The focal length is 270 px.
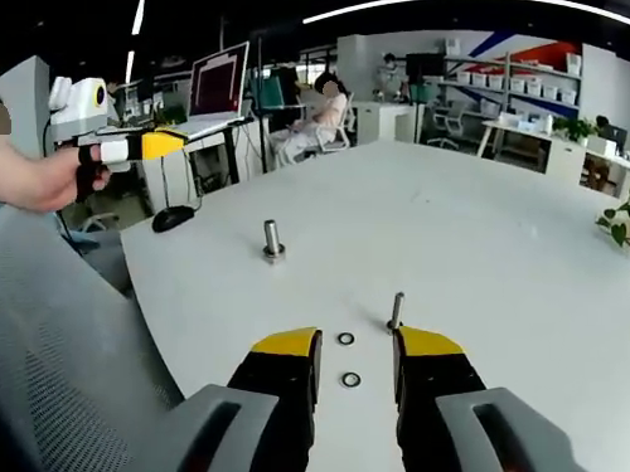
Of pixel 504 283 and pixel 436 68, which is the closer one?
pixel 504 283

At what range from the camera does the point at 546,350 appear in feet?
0.65

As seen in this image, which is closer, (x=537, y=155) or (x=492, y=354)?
(x=492, y=354)

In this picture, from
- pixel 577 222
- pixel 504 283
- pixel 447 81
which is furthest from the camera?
pixel 447 81

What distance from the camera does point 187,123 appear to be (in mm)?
833

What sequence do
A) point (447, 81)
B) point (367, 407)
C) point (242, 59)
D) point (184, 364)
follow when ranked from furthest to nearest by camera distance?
point (447, 81)
point (242, 59)
point (184, 364)
point (367, 407)

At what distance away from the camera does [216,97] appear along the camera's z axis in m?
0.75

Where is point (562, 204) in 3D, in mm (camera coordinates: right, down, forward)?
(682, -69, 498)

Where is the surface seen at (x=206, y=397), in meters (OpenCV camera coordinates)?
(-0.033, 0.047, 0.062)

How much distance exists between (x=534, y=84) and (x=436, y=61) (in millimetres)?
1939

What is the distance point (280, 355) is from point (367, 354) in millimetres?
196

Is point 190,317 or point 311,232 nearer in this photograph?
point 190,317

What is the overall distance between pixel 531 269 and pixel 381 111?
3.21 meters

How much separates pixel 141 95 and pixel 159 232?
16.285 feet

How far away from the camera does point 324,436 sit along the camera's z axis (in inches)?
7.15

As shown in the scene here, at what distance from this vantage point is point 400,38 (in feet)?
14.52

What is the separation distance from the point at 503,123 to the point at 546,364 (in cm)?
300.8

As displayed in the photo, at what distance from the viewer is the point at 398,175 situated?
71.7cm

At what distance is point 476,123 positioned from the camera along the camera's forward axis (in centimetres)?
378.2

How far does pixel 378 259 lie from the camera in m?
0.40

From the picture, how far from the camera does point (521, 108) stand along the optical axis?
3184mm

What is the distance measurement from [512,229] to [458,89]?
16.530 ft

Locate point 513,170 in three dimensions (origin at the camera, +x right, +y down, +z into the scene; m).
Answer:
(0.716, -0.227, 0.751)
